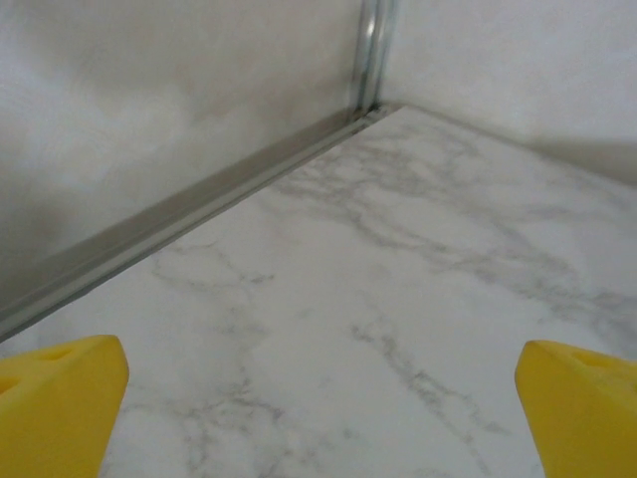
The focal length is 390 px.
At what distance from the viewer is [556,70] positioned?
0.392 m

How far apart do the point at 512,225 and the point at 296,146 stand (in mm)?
259

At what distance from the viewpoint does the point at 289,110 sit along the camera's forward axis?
43.1 cm

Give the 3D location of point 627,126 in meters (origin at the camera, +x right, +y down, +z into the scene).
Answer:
(0.306, -0.109, 0.380)

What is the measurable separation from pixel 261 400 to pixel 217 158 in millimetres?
251

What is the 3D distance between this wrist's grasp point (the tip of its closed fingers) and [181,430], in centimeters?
13.0

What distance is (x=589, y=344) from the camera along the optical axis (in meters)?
0.242

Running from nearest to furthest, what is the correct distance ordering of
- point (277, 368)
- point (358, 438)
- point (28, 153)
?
point (358, 438) → point (277, 368) → point (28, 153)

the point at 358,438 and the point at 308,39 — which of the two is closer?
the point at 358,438

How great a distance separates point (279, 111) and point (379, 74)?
174 mm

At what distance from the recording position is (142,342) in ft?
0.723

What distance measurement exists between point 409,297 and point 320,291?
6.0cm

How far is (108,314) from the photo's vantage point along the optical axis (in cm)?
23.2

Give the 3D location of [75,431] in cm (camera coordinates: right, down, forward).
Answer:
(-4.8, 3.9, 7.7)

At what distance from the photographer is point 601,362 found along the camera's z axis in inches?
3.01

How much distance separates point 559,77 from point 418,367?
35.0cm

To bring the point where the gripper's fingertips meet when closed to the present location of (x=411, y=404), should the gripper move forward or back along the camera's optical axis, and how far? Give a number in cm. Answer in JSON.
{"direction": "forward", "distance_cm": 11.0}

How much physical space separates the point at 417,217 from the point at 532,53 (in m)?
0.232

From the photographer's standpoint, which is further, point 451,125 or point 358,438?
point 451,125

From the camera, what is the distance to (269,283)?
0.856 feet

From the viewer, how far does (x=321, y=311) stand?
24.7cm

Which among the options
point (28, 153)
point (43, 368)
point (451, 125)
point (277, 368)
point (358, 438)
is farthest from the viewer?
point (451, 125)

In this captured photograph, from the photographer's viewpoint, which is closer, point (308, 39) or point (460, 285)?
point (460, 285)

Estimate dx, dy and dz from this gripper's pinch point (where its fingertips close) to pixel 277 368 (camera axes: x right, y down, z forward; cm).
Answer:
(-2.3, 4.3, 11.9)

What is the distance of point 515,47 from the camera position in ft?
1.327

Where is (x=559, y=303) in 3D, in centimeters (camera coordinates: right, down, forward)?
(16.8, 4.5, 26.6)

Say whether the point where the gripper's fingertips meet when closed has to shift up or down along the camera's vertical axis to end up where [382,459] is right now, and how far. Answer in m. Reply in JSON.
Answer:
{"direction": "down", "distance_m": 0.076}
